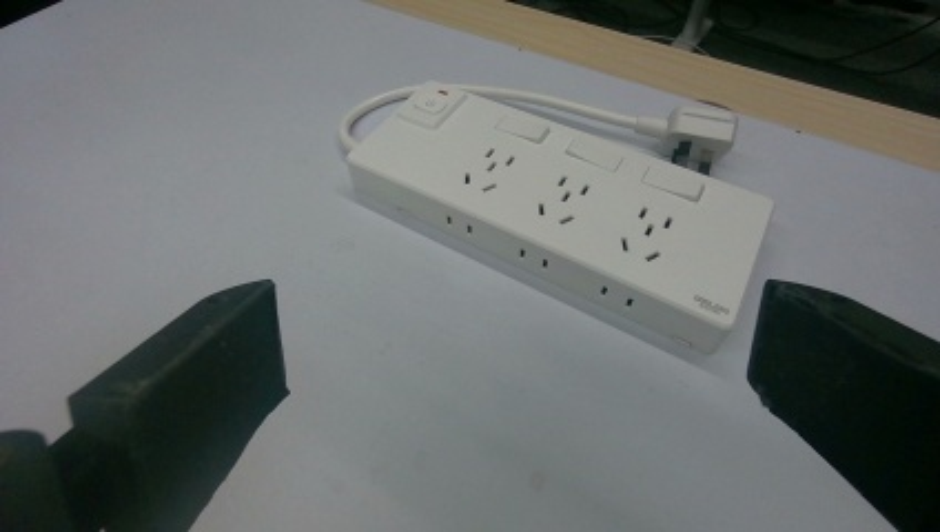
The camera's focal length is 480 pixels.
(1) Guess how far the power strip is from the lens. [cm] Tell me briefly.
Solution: The distance from the camera to the power strip is 23.1 centimetres.
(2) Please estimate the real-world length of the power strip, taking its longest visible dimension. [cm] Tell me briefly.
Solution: Physically, the power strip is about 21.0 centimetres in length.
